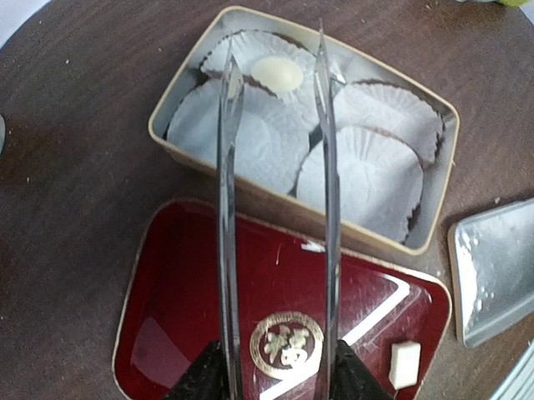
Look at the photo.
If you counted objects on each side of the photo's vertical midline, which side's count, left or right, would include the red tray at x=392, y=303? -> right
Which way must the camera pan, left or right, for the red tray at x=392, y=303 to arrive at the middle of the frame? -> right
